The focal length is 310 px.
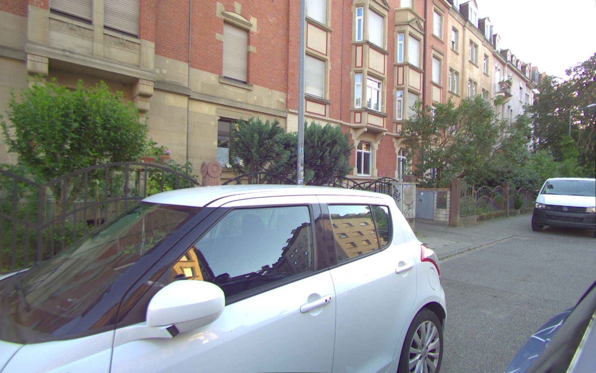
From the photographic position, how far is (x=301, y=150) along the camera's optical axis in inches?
242

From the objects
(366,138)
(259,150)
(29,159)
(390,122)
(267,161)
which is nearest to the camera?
(29,159)

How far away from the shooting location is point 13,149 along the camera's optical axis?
3.67m

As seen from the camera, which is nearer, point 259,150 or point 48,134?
point 48,134

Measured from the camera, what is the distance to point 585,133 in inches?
1146

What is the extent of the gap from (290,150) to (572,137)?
3280cm

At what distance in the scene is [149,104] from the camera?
930 cm

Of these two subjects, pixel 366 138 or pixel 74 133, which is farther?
pixel 366 138

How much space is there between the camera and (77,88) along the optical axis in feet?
12.7

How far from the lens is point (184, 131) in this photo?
10.5 meters

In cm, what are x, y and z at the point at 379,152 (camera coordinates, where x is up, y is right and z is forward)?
(174, 513, 1853)

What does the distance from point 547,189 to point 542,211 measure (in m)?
1.19

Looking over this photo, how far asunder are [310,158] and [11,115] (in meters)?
4.77

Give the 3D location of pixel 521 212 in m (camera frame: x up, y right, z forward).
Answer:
(-1.58, 12.55, 17.05)

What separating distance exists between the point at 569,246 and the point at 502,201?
411 inches

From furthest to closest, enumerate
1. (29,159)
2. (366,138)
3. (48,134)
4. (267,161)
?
(366,138), (267,161), (29,159), (48,134)

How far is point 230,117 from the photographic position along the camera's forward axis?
12.0m

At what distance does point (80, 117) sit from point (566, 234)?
44.3 feet

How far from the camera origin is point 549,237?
9.62 metres

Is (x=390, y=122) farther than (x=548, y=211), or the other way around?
(x=390, y=122)

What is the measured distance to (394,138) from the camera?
19.7 m

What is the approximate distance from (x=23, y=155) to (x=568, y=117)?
43090mm

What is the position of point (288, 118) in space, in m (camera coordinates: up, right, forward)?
(2.78, -0.25, 13.79)
